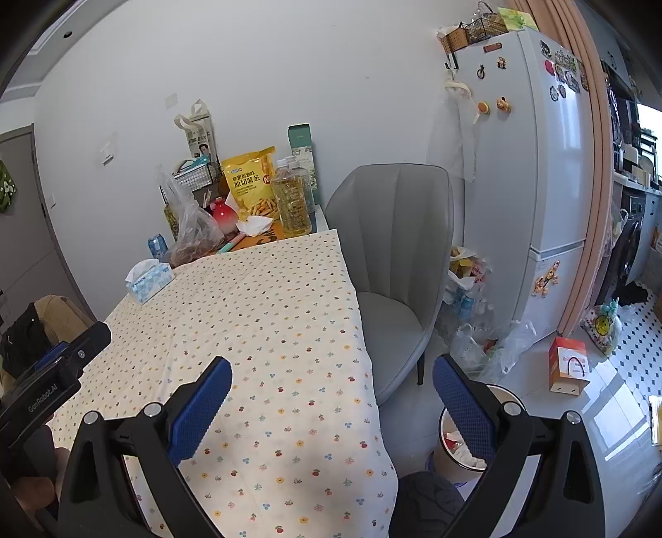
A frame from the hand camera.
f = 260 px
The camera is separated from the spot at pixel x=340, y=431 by 0.23 m.
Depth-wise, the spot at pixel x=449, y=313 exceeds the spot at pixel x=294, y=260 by 0.53 m.
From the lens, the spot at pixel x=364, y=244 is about 0.89 m away.
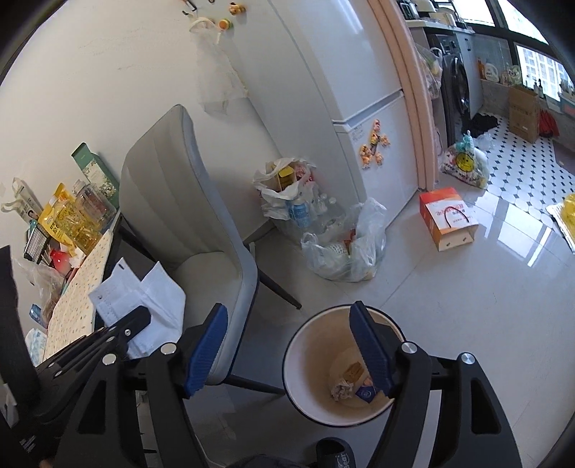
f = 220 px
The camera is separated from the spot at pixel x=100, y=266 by 0.34 m.
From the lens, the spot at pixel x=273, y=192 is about 0.87 m away.
